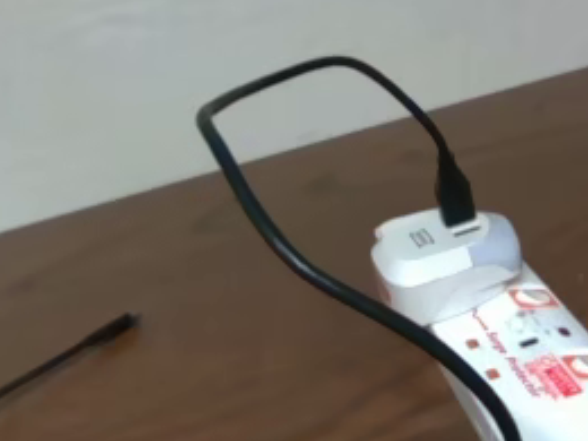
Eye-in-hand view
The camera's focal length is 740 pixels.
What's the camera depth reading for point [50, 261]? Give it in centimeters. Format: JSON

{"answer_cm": 55.1}

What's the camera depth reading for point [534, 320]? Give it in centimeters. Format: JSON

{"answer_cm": 32.4}

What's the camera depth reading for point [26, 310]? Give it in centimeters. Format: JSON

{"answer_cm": 49.6}

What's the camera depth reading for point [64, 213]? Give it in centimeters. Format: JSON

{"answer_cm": 62.2}

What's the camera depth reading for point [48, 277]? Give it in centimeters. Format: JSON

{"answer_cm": 53.0}

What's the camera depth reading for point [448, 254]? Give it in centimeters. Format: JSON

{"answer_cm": 34.2}

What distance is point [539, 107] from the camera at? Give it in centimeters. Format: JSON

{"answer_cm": 58.4}

